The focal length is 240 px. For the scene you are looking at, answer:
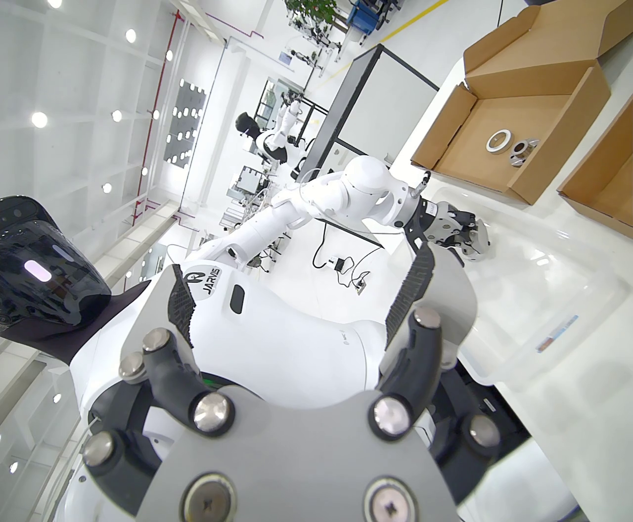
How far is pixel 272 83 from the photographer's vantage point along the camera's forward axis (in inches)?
202.01

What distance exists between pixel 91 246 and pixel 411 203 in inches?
271.32

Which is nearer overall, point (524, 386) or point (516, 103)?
point (524, 386)

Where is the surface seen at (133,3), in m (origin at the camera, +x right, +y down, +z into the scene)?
(-2.926, -4.438, 3.749)

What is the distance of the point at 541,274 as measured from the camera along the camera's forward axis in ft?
1.071

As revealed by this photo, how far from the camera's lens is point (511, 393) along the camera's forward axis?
0.312 meters

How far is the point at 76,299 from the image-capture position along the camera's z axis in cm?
35.6

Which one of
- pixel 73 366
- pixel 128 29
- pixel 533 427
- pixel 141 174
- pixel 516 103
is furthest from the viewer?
pixel 141 174

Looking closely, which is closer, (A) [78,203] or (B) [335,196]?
(B) [335,196]

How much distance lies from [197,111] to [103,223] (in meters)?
3.360

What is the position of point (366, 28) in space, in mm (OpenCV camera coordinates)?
(1057, -3688, 3602)

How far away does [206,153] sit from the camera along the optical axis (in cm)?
573.5

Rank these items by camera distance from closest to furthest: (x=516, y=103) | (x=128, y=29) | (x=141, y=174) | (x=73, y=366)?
(x=73, y=366)
(x=516, y=103)
(x=128, y=29)
(x=141, y=174)

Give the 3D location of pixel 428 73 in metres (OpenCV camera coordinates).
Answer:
(1.202, -1.720, 2.104)

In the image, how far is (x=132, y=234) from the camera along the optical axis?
5834 mm

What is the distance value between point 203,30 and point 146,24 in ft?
3.834

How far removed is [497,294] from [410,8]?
438.5 centimetres

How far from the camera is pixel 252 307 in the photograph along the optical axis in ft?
1.340

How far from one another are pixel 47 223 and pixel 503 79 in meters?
0.898

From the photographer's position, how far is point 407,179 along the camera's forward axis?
2.413 feet

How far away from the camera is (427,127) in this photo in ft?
2.381

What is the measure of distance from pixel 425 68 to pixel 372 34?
2.647m

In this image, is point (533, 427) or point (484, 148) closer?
point (533, 427)
